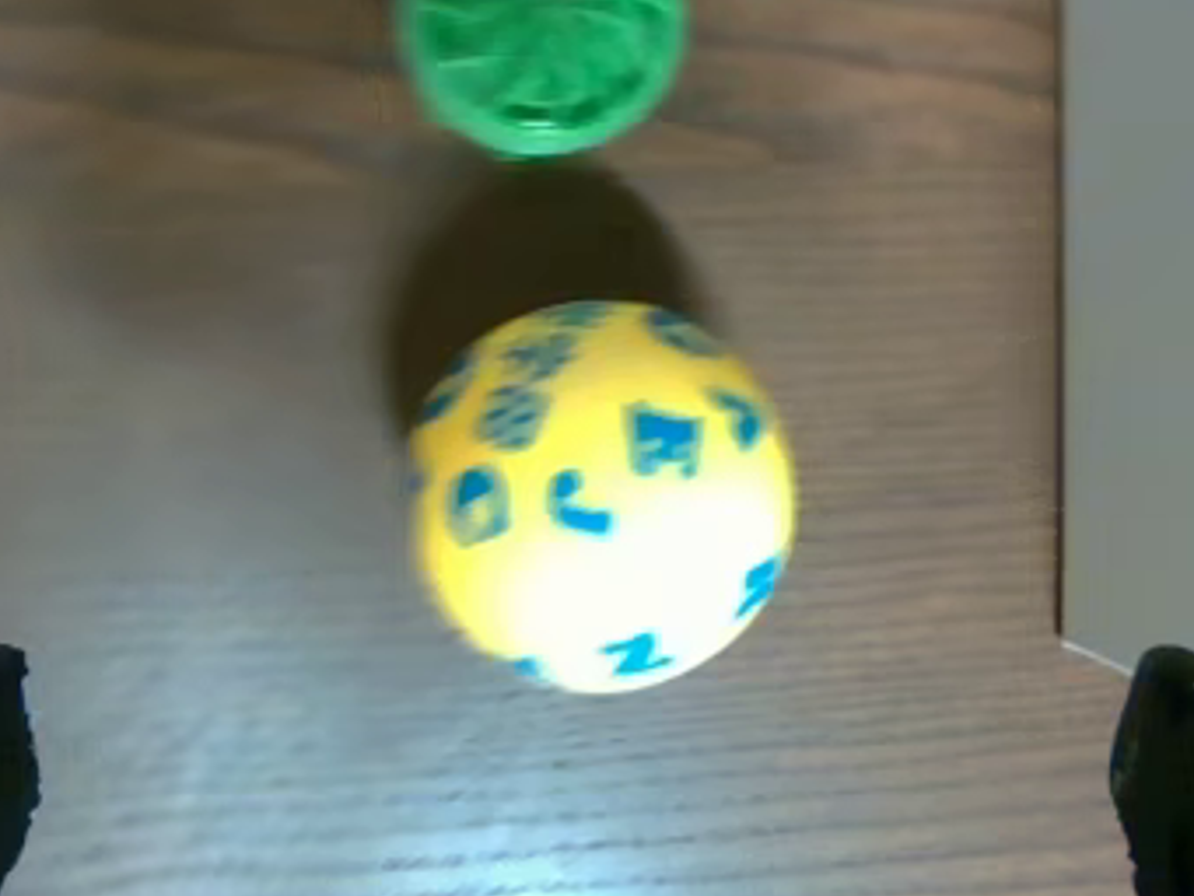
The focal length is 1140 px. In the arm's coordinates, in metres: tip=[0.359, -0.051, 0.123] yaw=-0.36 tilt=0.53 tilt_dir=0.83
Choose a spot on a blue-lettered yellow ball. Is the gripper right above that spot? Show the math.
Blue-lettered yellow ball: at (600, 463)
Where the gripper would land: (436, 538)
Error right in the picture ~ 0.023 m
Error up in the picture ~ 0.013 m
Picture right, in the arm's axes = (cos(yaw), sin(yaw)) = (cos(-0.36), sin(-0.36)) = (0.936, -0.352)
Picture up, in the arm's axes = (-sin(yaw), cos(yaw)) = (0.352, 0.936)
Move = error right * picture right + error up * picture up = 0.023 * (0.936, -0.352) + 0.013 * (0.352, 0.936) = (0.026, 0.004) m
New position = tip + move = (0.359, -0.051) + (0.026, 0.004) = (0.385, -0.047) m
Distance to move = sqrt(0.026**2 + 0.004**2) = 0.026 m
Lined up (within 0.02 m)? 0.026 >= 0.02, so no
